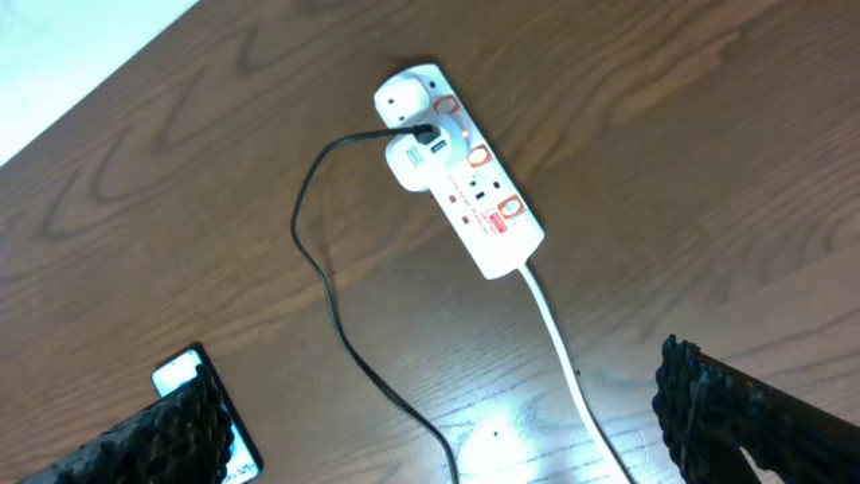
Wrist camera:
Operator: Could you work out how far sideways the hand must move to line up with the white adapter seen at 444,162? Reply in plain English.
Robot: The off-center distance of the white adapter seen at 444,162 from the gripper centerline is 13 millimeters right.
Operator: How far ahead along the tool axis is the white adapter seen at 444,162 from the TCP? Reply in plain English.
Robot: Counting only the direction the gripper points, the white adapter seen at 444,162 is ahead of the jaw tips by 284 millimeters.
